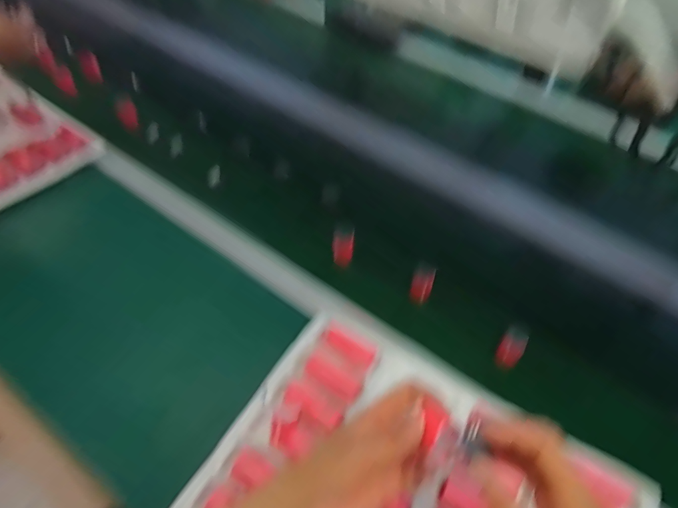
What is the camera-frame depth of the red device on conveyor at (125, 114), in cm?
85.3
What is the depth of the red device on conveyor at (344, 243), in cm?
67.8
